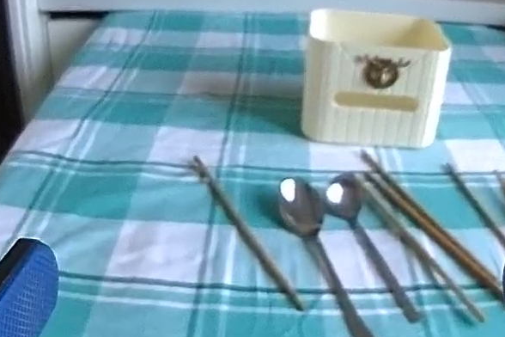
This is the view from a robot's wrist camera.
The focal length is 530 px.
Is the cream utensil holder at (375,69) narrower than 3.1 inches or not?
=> No
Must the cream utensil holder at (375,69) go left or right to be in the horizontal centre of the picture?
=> Left
